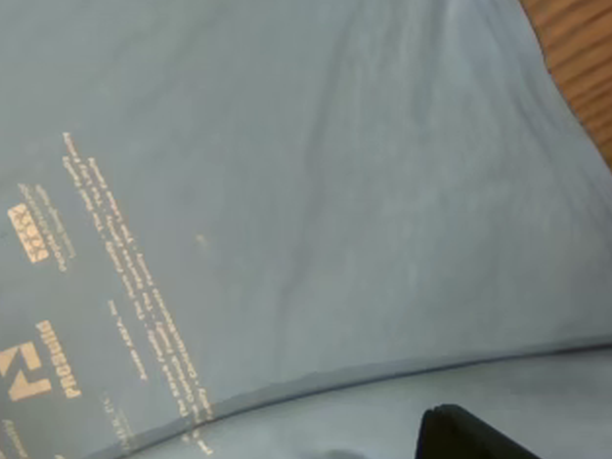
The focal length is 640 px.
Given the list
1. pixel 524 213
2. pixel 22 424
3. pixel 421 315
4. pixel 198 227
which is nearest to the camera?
pixel 524 213

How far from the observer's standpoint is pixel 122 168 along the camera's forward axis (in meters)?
0.376

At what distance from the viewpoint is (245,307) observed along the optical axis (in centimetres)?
36.8

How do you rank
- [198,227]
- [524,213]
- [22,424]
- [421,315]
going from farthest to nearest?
[22,424]
[198,227]
[421,315]
[524,213]

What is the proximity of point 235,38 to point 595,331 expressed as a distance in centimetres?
22.9

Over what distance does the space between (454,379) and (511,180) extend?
104mm

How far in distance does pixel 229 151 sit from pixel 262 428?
0.163m

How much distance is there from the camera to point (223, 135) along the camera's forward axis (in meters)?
0.354

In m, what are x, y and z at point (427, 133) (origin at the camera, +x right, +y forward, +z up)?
(0.058, 0.322, 0.047)

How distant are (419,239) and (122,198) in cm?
17.7

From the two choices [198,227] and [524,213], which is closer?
[524,213]

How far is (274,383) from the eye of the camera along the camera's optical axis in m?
0.371

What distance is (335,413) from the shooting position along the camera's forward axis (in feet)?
1.186

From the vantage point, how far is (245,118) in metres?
0.348

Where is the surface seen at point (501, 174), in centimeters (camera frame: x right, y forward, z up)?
(9.0, 31.6, 2.6)

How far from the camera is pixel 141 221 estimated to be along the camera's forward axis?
1.244 ft

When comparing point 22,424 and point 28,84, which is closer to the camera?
point 28,84

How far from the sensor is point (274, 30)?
1.098 feet

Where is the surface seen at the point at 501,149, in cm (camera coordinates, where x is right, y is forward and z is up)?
(9.0, 31.4, 3.8)

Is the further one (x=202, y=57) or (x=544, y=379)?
(x=202, y=57)

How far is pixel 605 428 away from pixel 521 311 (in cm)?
6.4

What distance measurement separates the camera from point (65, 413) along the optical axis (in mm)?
424

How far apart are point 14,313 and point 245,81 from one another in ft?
0.771
